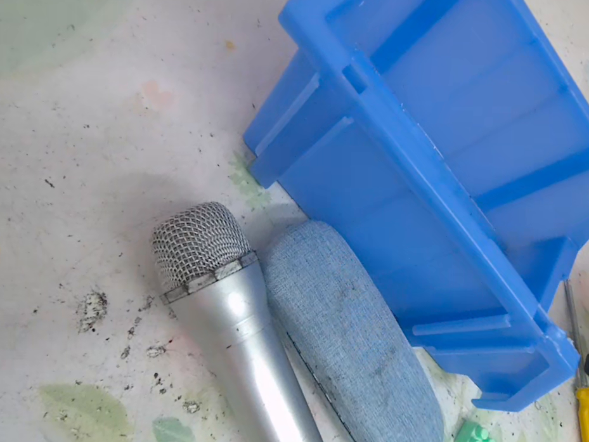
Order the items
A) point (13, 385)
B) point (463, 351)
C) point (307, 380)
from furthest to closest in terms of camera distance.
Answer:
point (307, 380) → point (463, 351) → point (13, 385)

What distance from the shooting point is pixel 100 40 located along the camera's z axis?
257mm

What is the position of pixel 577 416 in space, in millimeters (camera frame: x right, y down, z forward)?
(253, 163, 336)

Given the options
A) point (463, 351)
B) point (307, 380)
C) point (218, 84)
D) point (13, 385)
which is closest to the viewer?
point (13, 385)

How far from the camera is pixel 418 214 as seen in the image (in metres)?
0.201

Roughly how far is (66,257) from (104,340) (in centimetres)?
4.1

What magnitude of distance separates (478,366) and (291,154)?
0.165 m

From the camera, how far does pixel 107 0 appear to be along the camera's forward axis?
264 millimetres

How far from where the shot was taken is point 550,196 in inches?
11.63

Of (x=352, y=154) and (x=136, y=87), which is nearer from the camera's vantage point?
(x=352, y=154)

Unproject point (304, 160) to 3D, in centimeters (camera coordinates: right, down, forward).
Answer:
(0.7, -2.8, 21.8)

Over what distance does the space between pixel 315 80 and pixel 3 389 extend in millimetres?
180

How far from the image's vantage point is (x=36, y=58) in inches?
9.48

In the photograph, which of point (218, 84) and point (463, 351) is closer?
point (463, 351)

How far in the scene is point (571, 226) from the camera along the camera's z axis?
0.297 meters

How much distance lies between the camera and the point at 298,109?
19.7 cm

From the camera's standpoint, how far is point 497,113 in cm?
29.1

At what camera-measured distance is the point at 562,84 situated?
252mm

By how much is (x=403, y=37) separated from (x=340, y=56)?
0.151 m

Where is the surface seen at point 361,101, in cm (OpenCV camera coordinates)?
(2.8, -4.5, 17.5)

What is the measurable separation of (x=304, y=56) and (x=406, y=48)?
151mm

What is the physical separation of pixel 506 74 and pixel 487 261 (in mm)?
149

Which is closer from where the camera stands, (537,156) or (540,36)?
(540,36)
